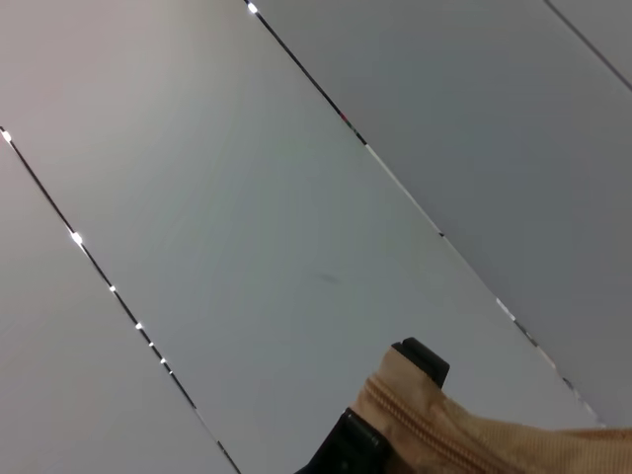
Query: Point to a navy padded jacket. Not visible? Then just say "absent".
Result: absent
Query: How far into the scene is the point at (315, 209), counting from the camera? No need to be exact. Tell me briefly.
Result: The depth of the point at (315, 209) is 82 cm.
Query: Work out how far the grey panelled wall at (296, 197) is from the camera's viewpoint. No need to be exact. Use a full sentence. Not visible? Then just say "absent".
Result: Relative to the camera, the grey panelled wall at (296, 197) sits at a depth of 83 cm.
